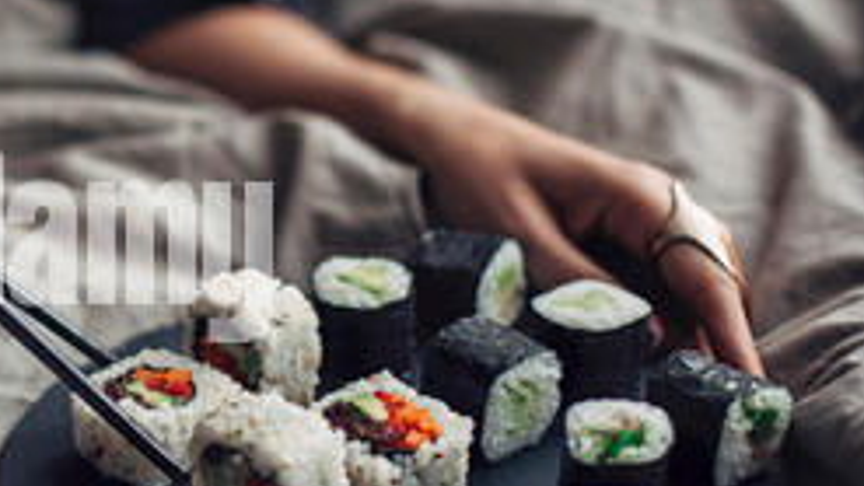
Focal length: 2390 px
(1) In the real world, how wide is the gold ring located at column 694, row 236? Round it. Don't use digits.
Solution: Two centimetres.
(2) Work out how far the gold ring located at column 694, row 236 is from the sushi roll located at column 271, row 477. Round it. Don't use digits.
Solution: Fifteen centimetres.
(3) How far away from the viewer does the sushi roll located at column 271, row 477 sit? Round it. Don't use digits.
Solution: Fifty-five centimetres.
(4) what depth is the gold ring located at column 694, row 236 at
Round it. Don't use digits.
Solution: Sixty-two centimetres.
